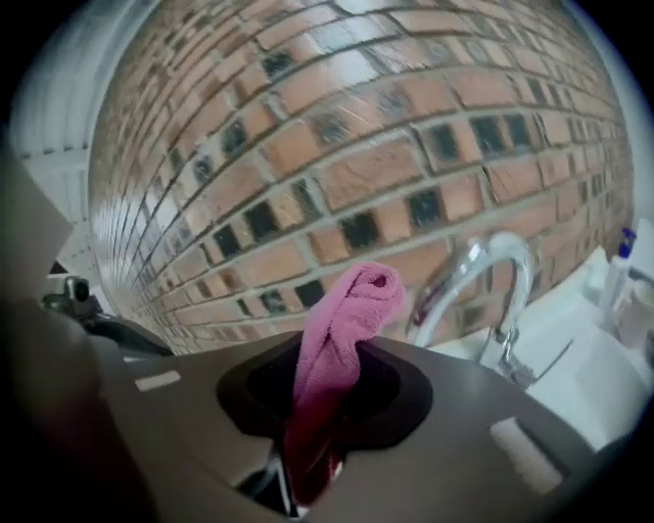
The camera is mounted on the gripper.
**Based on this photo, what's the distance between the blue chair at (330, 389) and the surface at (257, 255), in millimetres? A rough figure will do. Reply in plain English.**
I don't see the blue chair anywhere in the frame.

**In this picture, how far from the camera is the surface at (221, 164), in millimetres? A rough figure will do. Reply in plain English.**
About 169 millimetres.

**How far away does the cloth at (353, 307) sit from the point where this was shot, in millimetres? A rough figure will do. Reply in plain English.**
85 millimetres from the camera.

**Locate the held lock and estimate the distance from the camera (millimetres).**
This photo doesn't show any held lock.

**How far away from the viewer does the surface at (299, 188) sit, in millimetres? A rough figure will do. Reply in plain English.**
About 167 millimetres from the camera.

